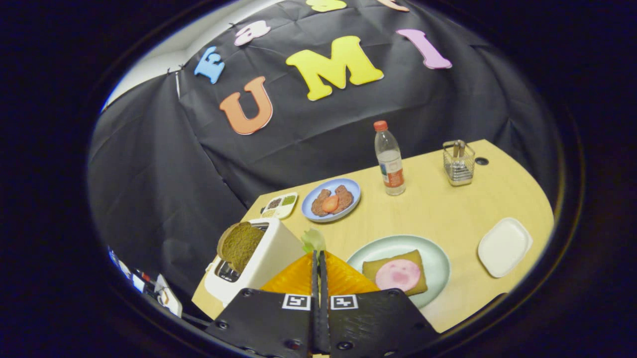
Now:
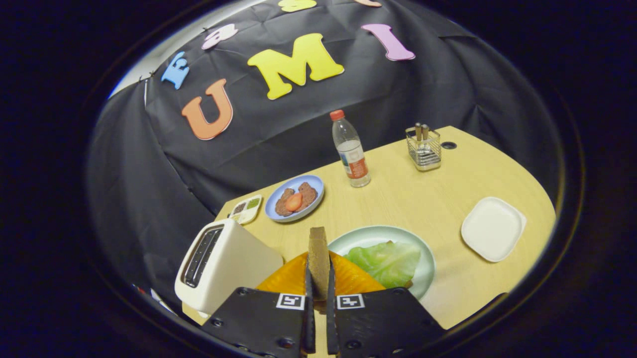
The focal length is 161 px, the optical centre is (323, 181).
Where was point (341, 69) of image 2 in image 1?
[381, 75]
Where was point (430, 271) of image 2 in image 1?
[444, 281]
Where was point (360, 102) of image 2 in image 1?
[399, 109]
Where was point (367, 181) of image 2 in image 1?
[401, 190]
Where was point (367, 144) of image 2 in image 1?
[404, 152]
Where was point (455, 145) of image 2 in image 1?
[487, 161]
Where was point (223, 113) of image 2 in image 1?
[263, 110]
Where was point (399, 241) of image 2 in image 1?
[424, 250]
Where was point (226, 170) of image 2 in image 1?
[263, 166]
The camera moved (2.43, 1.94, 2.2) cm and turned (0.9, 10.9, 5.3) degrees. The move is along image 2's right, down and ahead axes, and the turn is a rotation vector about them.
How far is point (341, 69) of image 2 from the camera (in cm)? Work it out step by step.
In image 1: (381, 75)
Lens distortion: too large to triangulate
Depth: about 51.8 cm
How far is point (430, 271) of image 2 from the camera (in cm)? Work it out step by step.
In image 1: (444, 281)
Lens distortion: too large to triangulate
Depth: about 16.8 cm
